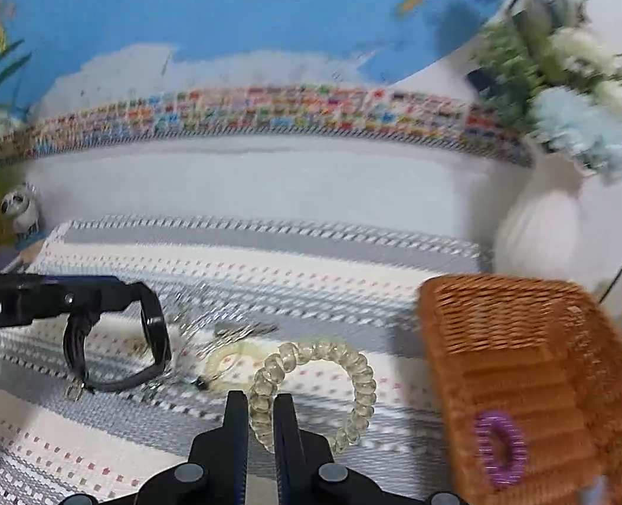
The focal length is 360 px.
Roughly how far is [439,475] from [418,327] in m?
0.143

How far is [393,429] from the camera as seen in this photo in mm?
232

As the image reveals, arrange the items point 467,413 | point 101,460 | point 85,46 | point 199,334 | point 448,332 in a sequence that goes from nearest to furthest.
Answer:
1. point 467,413
2. point 101,460
3. point 448,332
4. point 199,334
5. point 85,46

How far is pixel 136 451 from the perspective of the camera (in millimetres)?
207

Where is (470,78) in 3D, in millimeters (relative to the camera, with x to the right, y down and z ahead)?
(160, -176, 304)

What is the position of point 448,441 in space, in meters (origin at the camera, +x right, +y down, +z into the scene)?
(0.077, 0.096, 0.165)

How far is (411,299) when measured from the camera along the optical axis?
352 millimetres

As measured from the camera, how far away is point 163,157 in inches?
17.11

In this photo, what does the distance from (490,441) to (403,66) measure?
34.7 centimetres

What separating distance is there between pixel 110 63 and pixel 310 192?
31.1cm

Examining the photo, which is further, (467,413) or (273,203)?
(273,203)

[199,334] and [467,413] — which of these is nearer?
[467,413]

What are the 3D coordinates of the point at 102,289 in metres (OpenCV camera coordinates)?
(-0.116, 0.018, 0.178)

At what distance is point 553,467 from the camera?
18.0 centimetres

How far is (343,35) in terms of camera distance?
331 millimetres

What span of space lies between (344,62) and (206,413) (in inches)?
14.14

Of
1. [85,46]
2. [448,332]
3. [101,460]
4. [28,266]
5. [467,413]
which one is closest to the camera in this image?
[467,413]

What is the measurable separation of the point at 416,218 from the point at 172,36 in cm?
36.1

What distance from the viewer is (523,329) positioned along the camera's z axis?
0.920ft

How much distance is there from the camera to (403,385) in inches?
10.44

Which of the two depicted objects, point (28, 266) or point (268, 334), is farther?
point (28, 266)

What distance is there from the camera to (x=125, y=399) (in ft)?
0.805

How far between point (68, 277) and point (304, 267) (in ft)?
0.840
